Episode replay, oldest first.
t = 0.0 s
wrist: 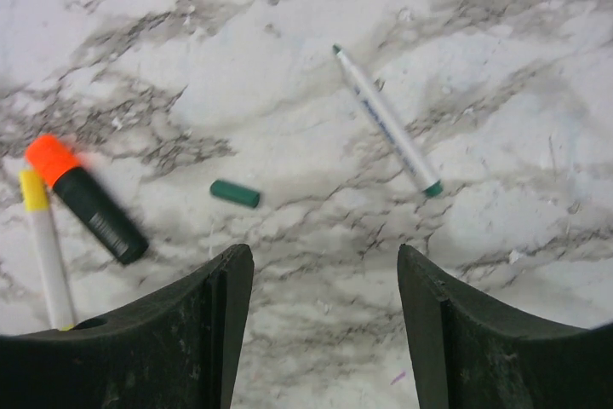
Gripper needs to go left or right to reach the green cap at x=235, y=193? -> left
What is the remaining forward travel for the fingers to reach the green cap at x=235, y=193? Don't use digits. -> eight centimetres
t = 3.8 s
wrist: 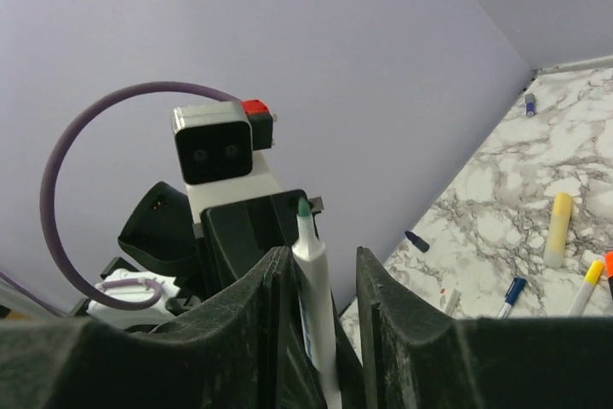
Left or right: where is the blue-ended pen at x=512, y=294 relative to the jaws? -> right
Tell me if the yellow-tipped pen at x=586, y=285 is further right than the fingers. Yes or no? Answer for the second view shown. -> yes
